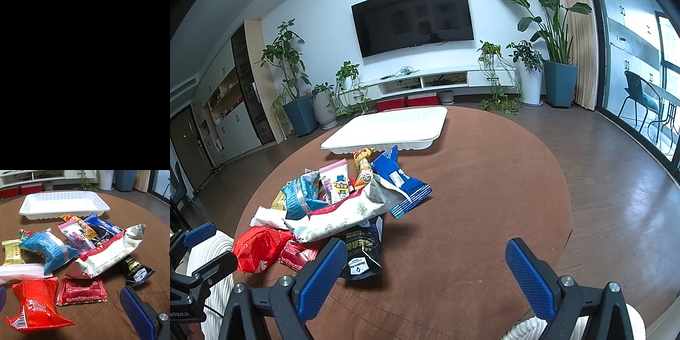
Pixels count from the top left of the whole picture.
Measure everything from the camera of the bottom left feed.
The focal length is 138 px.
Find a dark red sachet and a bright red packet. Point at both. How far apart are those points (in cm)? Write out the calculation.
Dark red sachet: at (81, 291), depth: about 21.7 cm
Bright red packet: at (38, 303), depth: about 15.1 cm
Difference across the image: about 6.0 cm
Depth difference = 21.7 - 15.1 = 6.6 cm
Total distance = sqrt(difference across the image^2 + depth difference^2) = sqrt(6.0^2 + 6.6^2) = 8.9 cm
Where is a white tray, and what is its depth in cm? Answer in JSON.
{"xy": [65, 204], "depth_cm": 52.8}
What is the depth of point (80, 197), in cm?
56.7
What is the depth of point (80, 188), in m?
2.065
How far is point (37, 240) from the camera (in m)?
0.259
